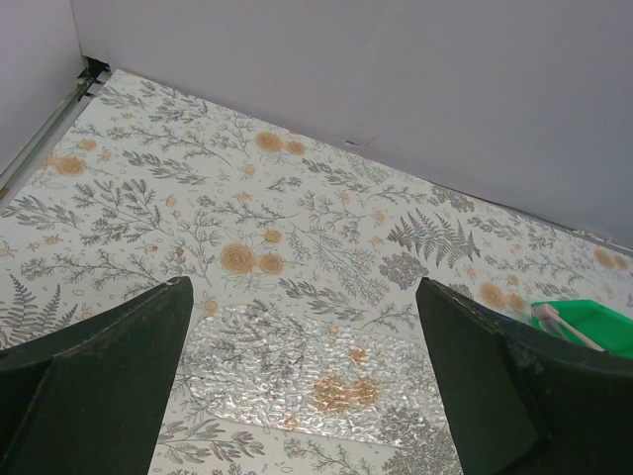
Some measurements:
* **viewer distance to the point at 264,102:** 57.6 cm
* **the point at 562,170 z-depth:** 61.5 cm
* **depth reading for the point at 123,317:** 10.1 cm
